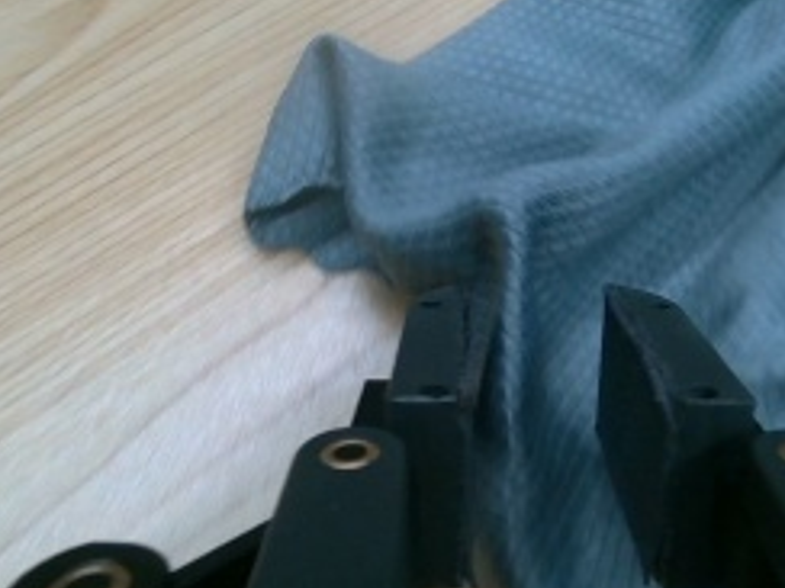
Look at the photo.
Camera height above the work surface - 12.1 centimetres
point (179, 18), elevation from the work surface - 0.0 centimetres
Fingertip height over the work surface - 1.6 centimetres
